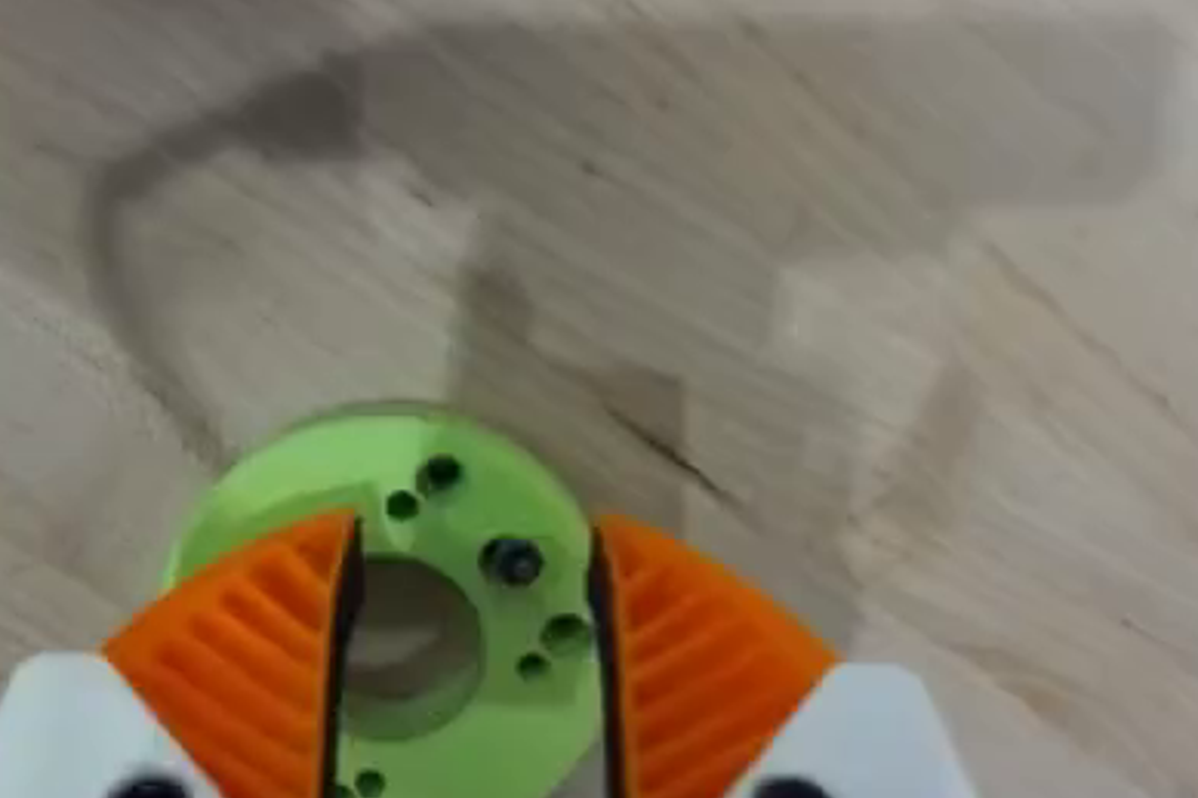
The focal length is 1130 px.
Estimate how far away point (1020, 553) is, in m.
0.23
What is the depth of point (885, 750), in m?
0.12
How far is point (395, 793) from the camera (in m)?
0.23
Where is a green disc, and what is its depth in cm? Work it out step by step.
Location: (466, 741)
Opposite edges: (295, 427), (541, 796)
Apparent span = √((541 - 295)² + (796 - 427)²) = 443 px
Real span ≈ 8.8 cm
Depth = focal length · real span / apparent span = 1130 · 8.8 / 443 = 22.4 cm
